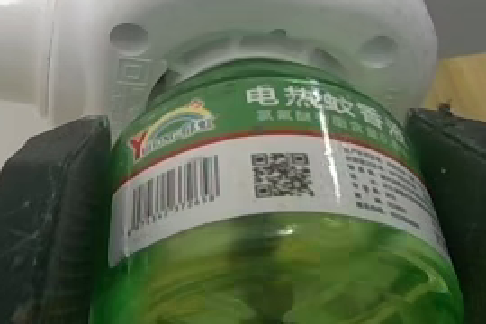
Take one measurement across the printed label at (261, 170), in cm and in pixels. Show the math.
Physical size: about 3.4 cm
Endpoints: (114, 173), (417, 168)
Apparent size = sqrt((417 - 114)^2 + (173 - 168)^2) = 303 px
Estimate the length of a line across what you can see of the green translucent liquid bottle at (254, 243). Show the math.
Physical size: about 3.5 cm
Endpoints: (108, 243), (441, 243)
Apparent size = 441 - 108 = 333 px
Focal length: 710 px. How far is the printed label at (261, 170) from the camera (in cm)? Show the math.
Distance from the camera = focal length * physical size / apparent size = 710 * 3.4 / 303 = 8.0 cm
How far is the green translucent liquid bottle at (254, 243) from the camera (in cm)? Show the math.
Distance from the camera = focal length * physical size / apparent size = 710 * 3.5 / 333 = 7.5 cm
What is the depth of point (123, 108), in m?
0.104
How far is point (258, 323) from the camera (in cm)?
7.5
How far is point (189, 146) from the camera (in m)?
0.077
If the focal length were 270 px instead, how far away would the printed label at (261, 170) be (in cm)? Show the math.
Distance from the camera = focal length * physical size / apparent size = 270 * 3.4 / 303 = 3.0 cm
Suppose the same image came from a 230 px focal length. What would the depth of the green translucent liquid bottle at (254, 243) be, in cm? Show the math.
Distance from the camera = focal length * physical size / apparent size = 230 * 3.5 / 333 = 2.4 cm
